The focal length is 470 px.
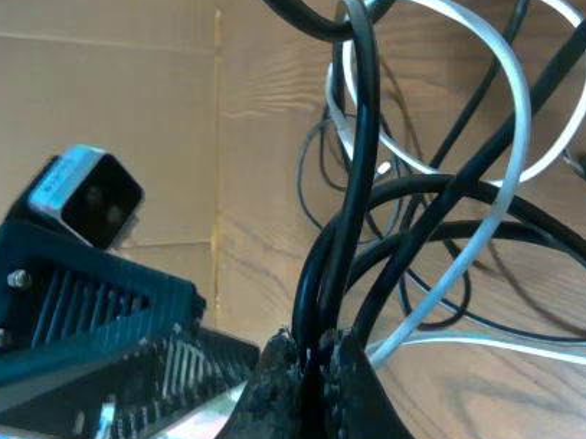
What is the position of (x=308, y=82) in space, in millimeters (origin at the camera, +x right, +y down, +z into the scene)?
(19, -160, 542)

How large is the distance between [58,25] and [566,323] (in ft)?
3.025

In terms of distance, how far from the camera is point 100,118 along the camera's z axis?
88.3cm

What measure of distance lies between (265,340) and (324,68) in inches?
16.82

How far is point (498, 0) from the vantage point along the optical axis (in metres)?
0.282

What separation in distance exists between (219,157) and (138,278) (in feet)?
2.630

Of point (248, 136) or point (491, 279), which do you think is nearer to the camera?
point (491, 279)

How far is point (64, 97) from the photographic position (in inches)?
33.84

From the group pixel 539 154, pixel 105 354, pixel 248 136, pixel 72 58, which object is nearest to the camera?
pixel 105 354

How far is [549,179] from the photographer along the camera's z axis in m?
0.258

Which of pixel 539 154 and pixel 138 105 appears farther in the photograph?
pixel 138 105

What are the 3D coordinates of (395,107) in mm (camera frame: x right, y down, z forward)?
(86, -94, 388)

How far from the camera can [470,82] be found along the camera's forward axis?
0.309 meters

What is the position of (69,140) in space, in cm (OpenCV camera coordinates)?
(-41.6, -14.8, 87.3)

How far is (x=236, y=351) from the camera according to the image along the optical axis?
213 millimetres

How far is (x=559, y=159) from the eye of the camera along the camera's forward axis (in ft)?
0.825

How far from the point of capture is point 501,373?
0.981ft

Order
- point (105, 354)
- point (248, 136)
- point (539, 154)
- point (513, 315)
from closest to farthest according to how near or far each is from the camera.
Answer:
point (105, 354), point (539, 154), point (513, 315), point (248, 136)

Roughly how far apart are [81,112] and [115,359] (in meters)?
0.835

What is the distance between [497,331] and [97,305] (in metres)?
0.246

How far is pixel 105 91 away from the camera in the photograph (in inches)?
34.67

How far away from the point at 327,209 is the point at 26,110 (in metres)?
0.641

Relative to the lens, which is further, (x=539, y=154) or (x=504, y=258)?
(x=504, y=258)
